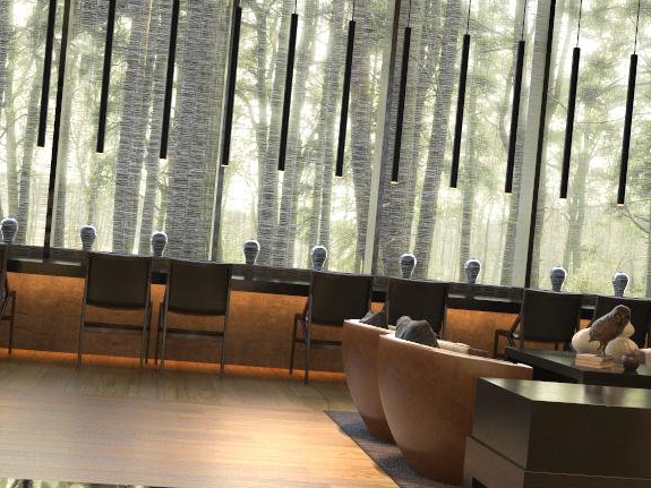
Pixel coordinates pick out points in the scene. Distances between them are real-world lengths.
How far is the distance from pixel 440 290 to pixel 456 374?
325 centimetres

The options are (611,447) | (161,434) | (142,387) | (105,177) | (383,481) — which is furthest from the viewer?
(105,177)

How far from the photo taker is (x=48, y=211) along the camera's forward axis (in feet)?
29.1

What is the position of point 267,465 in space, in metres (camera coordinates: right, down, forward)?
(-0.25, 0.98, 4.38)

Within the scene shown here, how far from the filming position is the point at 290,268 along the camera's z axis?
931 cm

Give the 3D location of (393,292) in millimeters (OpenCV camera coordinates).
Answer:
(497, 361, 7409)

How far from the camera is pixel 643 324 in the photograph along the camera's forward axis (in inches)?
306

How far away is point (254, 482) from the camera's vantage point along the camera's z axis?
13.2 ft

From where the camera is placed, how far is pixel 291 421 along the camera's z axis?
557cm

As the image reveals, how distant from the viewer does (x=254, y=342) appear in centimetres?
799

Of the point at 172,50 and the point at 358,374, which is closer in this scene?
the point at 358,374

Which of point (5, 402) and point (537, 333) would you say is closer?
point (5, 402)

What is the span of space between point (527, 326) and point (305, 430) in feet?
9.27

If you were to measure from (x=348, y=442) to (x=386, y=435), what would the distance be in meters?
0.22

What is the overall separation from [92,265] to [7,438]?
272 cm

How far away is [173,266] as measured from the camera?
712 cm

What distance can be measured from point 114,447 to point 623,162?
5583mm

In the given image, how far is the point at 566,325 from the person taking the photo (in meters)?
7.66

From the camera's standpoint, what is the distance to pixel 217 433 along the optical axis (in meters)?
5.03

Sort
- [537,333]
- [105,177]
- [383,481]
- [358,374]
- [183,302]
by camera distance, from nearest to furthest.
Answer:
[383,481]
[358,374]
[183,302]
[537,333]
[105,177]

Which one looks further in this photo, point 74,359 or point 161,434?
point 74,359

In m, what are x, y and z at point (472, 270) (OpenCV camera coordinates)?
(1.40, 0.25, 9.65)

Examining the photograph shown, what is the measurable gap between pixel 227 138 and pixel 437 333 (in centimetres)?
225
